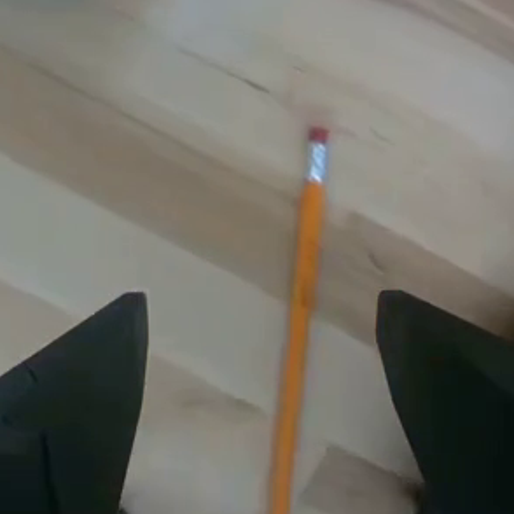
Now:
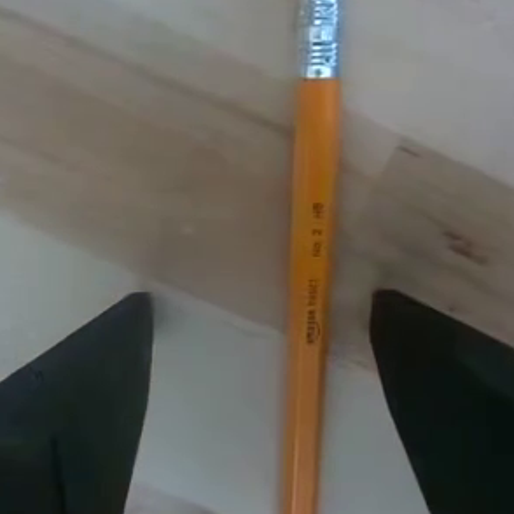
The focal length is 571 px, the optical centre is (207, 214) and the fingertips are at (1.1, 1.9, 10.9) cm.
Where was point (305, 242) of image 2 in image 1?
[304, 255]
